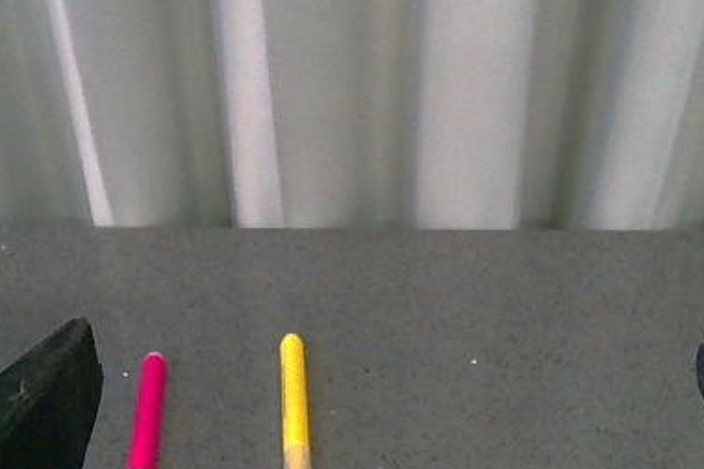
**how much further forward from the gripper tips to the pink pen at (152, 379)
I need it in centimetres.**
27.4 centimetres.

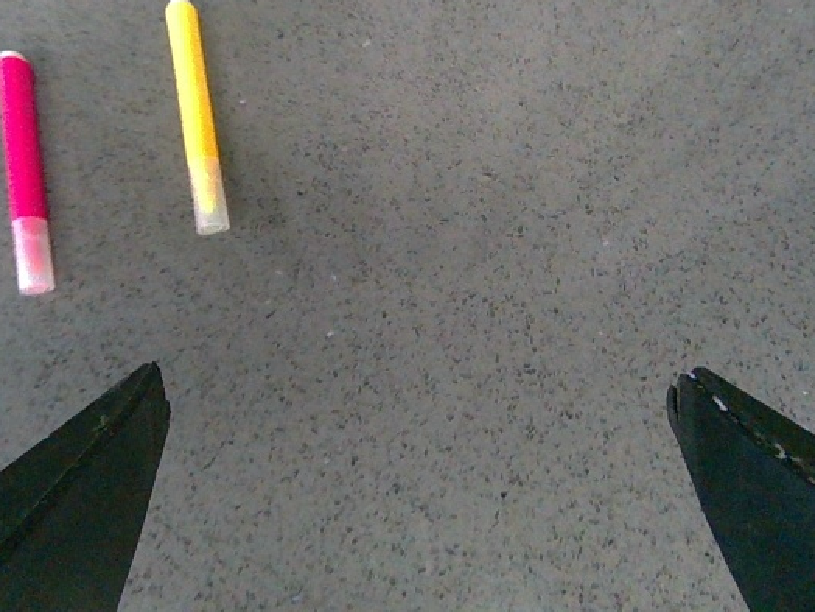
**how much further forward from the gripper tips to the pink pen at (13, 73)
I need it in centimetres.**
24.5 centimetres.

